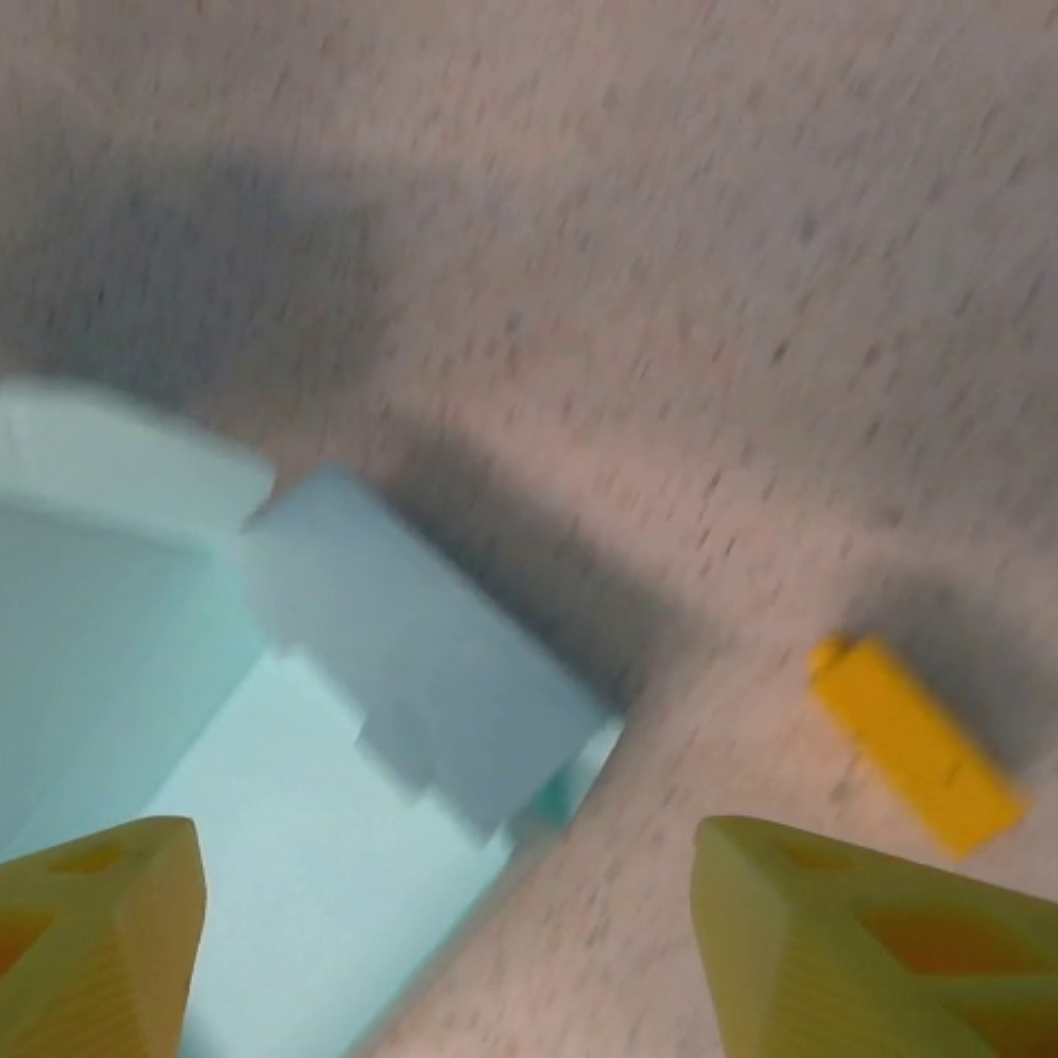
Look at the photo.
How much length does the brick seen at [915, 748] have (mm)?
51 mm
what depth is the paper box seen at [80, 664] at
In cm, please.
21.4 cm
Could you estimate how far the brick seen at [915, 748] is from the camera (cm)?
15.4 cm
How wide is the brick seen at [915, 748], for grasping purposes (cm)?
1.6 cm
